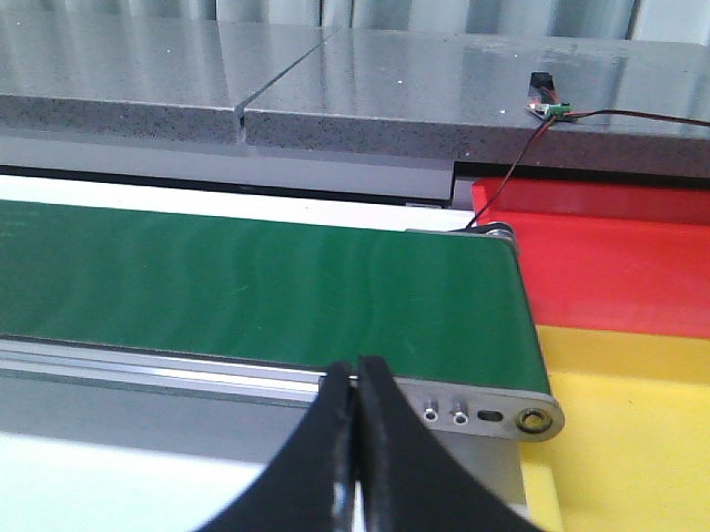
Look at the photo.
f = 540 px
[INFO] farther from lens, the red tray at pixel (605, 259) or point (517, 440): the red tray at pixel (605, 259)
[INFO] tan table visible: no
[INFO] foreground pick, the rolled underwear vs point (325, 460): not visible
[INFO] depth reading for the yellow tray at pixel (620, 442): 12 in
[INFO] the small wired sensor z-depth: 23 in
